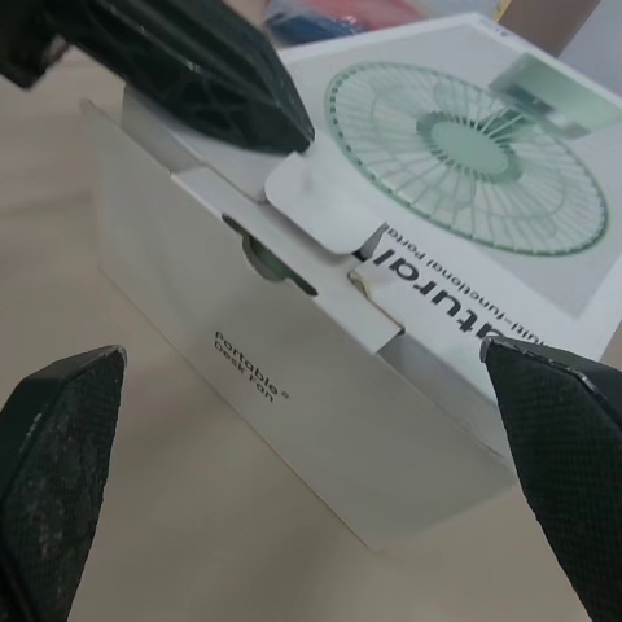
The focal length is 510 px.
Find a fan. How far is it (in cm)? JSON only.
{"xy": [460, 154], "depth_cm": 17.7}
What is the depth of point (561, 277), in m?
0.145
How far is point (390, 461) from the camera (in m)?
0.144
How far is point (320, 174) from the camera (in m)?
0.148
